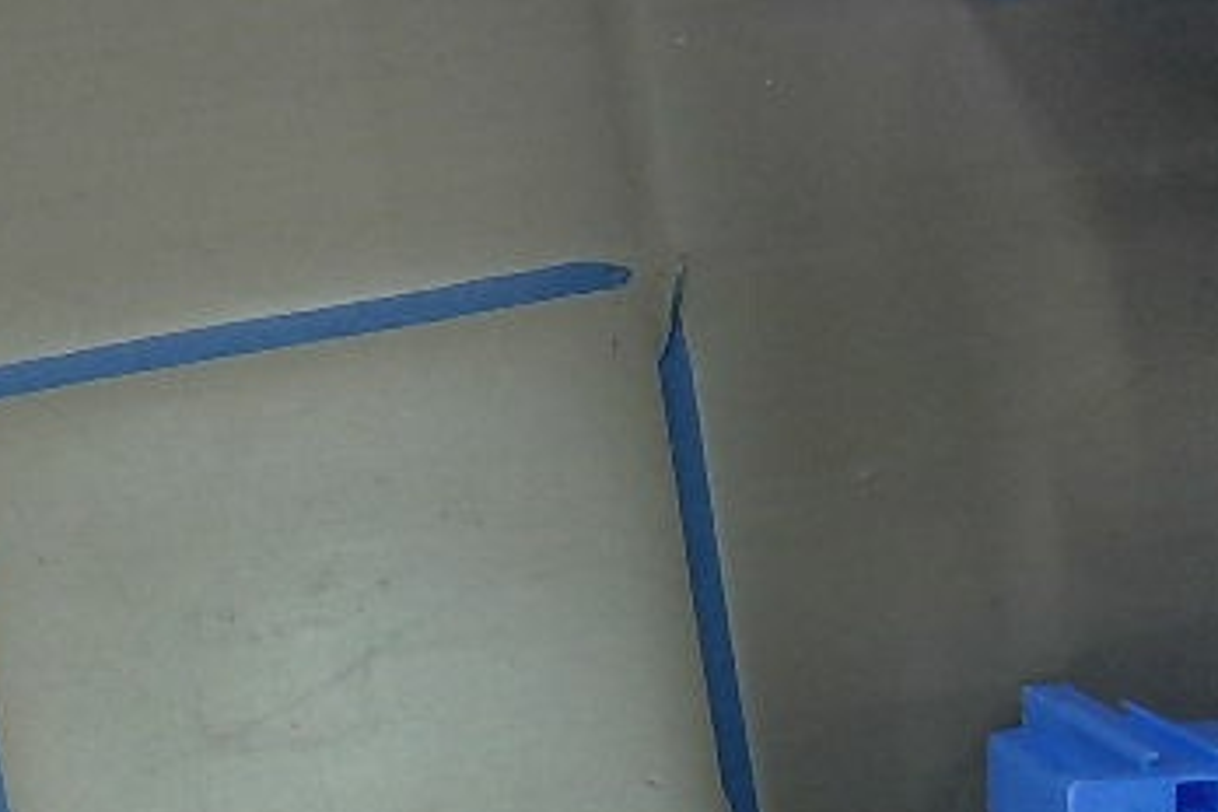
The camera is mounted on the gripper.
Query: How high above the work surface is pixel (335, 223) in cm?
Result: Roughly 0.0 centimeters.
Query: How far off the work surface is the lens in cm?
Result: Roughly 50.8 centimeters.
